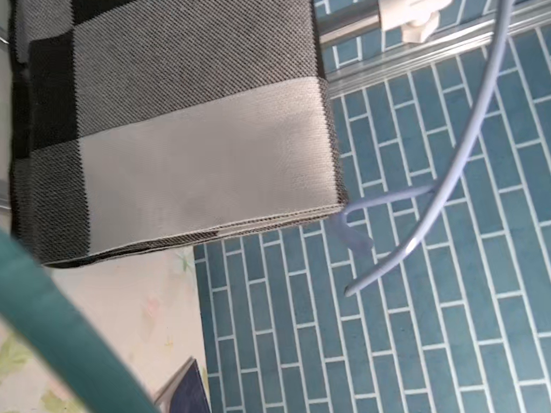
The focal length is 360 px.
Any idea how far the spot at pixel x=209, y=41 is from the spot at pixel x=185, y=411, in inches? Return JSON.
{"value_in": 19.7}

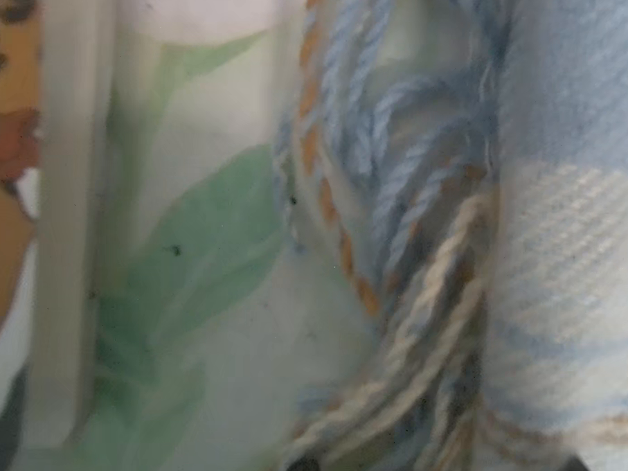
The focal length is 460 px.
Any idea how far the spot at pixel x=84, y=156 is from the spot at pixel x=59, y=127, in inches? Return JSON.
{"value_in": 0.2}

